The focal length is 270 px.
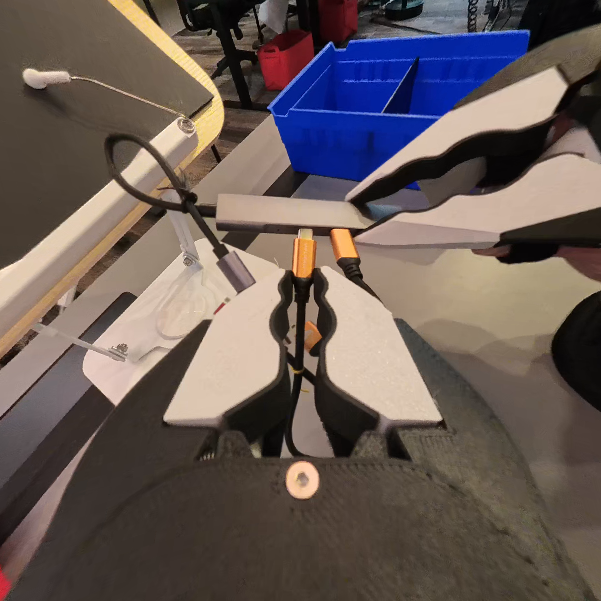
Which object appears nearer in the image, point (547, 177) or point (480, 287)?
point (547, 177)

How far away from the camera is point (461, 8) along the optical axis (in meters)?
2.508

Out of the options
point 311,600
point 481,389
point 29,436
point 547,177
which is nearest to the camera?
point 311,600

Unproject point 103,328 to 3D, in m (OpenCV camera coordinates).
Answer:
(-0.252, 0.035, 0.351)

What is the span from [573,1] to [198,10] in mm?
2602

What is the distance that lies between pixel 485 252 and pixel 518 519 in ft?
0.423

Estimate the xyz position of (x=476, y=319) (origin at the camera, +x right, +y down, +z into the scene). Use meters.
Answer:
(0.176, 0.019, 0.262)

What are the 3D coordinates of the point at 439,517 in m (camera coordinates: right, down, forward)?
(0.023, 0.036, 0.045)

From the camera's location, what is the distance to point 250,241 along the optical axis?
0.379 meters

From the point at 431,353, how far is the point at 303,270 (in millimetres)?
71

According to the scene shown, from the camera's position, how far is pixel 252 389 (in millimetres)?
70

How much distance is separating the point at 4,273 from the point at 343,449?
0.253 m

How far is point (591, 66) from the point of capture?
0.106 meters

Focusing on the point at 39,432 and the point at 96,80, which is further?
the point at 39,432

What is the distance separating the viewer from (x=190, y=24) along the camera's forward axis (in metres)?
2.226

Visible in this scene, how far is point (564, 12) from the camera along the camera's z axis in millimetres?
1604

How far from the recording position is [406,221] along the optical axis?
124 millimetres

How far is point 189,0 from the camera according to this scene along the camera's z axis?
6.615 ft

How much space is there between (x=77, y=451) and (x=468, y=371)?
0.387 metres

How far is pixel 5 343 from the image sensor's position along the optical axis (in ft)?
0.501

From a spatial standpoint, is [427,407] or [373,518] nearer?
[373,518]

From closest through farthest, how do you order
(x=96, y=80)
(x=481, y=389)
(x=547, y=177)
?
(x=547, y=177) → (x=96, y=80) → (x=481, y=389)

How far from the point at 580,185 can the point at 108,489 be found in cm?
17.4
